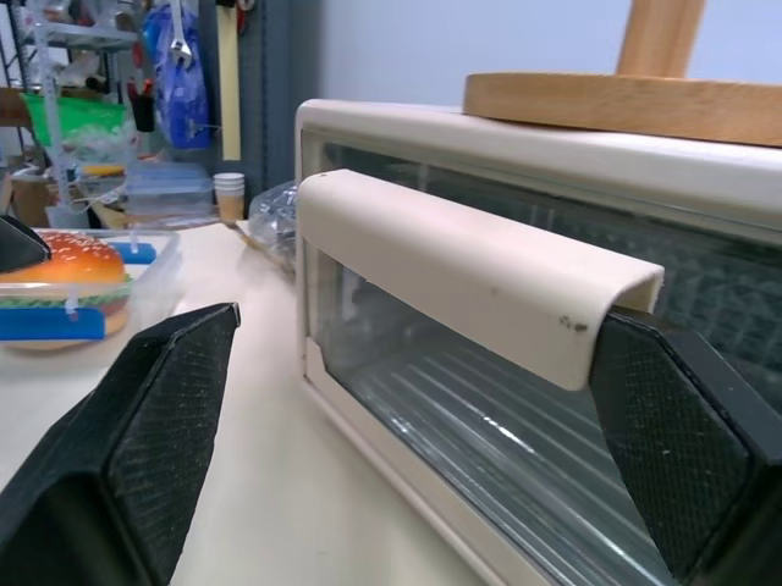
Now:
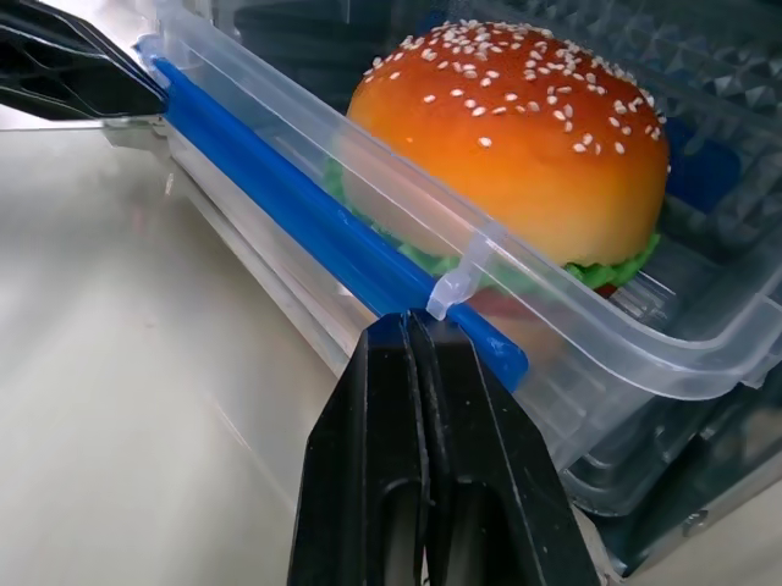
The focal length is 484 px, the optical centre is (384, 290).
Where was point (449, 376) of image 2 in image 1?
on the gripper
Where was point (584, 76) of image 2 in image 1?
moved
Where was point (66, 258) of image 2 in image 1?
[251, 481]
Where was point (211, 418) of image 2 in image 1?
out of view
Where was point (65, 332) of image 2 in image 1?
[259, 550]
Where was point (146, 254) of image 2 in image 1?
[309, 471]
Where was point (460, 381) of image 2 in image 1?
on the gripper
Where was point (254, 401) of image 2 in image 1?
out of view
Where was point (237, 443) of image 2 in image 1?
out of view
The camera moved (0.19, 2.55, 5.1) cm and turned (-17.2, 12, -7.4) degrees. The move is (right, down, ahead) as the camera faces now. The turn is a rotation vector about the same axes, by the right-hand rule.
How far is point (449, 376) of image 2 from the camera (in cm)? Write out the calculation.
Same point in image 1: it moves with the camera, so can't triangulate
Depth ≈ 7.1 cm
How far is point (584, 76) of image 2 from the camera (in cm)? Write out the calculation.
Same point in image 1: it moved, so can't triangulate
Depth ≈ 13.6 cm
